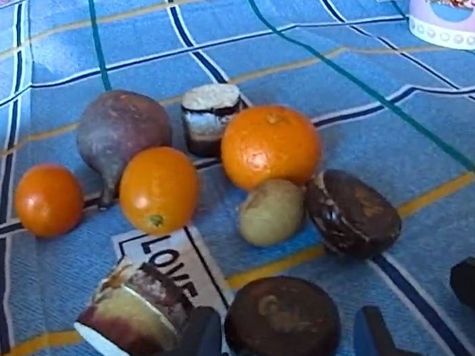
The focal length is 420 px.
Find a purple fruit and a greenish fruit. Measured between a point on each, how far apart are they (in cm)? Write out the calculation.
Purple fruit: pixel (123, 136), depth ~ 17.8 cm
Greenish fruit: pixel (271, 212), depth ~ 16.0 cm
Offset in the image plane ~ 7.7 cm
Depth offset = 17.8 - 16.0 = 1.8 cm
Distance = sqrt(offset in the image plane**2 + depth offset**2) = sqrt(7.7**2 + 1.8**2) = 7.9 cm
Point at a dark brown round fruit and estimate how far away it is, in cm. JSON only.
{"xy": [282, 340], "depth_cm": 11.6}
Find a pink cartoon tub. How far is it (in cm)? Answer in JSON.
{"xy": [455, 1], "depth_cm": 31.6}
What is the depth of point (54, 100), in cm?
26.6
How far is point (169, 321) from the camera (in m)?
0.122
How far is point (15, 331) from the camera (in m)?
0.136
